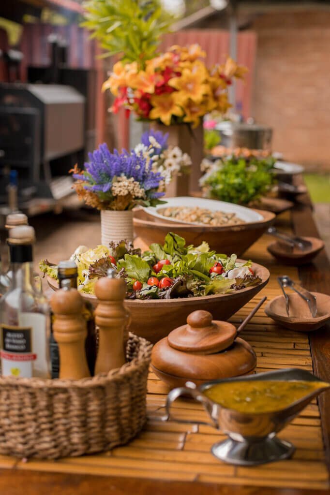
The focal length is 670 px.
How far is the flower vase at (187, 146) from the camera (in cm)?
309.6
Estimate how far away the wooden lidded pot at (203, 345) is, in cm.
128.2
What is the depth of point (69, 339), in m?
1.062
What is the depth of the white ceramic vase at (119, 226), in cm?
203.9
